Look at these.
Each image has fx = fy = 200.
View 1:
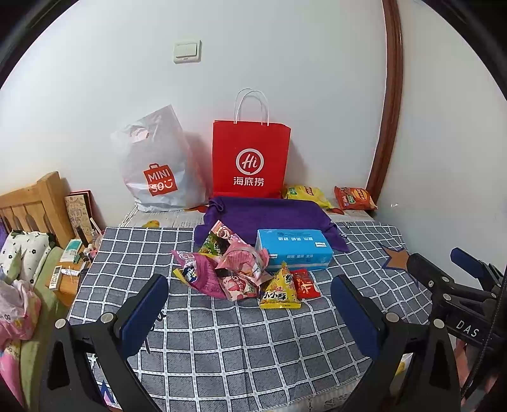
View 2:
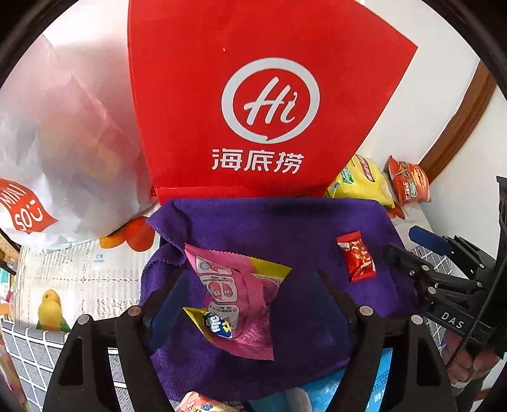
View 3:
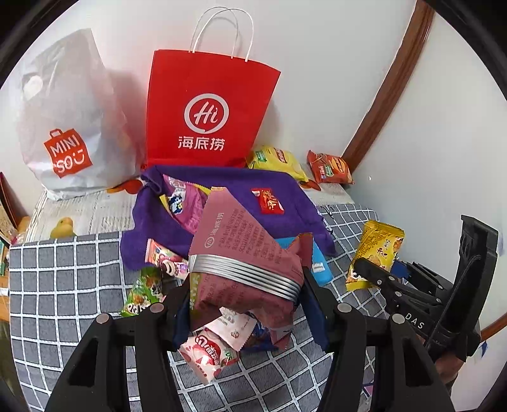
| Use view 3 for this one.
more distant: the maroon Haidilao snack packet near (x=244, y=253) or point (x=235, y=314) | Point (x=235, y=314). |
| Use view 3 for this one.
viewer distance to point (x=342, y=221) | 18.6 inches. |
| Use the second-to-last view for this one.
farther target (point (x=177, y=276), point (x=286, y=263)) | Point (x=286, y=263). |
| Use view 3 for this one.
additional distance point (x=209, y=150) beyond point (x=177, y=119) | 3.0 inches. |
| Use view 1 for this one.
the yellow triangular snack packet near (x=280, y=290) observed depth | 12.0 inches. |
